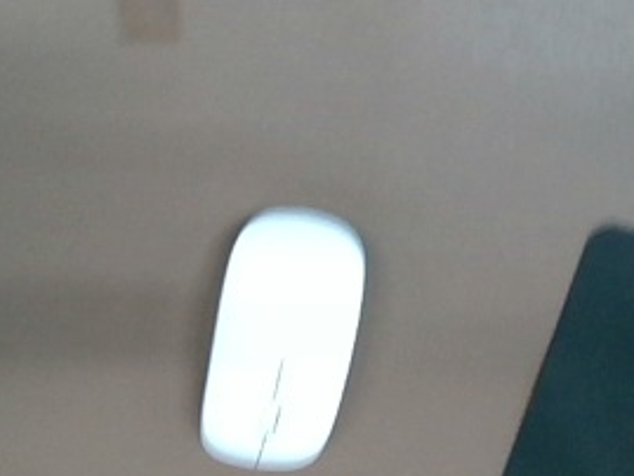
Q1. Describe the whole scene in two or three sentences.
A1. A white computer mouse with rounded ends lies on a plain brownish-grey surface. Part of a dark, greenish-black object with a slanted edge shows at the lower right, and a small brown patch is at the top left. The picture is slightly blurry.

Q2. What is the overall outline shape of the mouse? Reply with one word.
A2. Oval

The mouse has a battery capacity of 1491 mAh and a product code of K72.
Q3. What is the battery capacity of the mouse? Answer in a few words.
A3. 1491 mAh

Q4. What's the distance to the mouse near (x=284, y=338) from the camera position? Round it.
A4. 38 centimetres

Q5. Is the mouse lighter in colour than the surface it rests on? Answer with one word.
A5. Yes

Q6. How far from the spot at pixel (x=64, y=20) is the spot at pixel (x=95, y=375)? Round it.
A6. 15 centimetres

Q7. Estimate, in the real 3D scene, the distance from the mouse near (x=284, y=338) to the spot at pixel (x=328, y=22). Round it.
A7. 13 centimetres

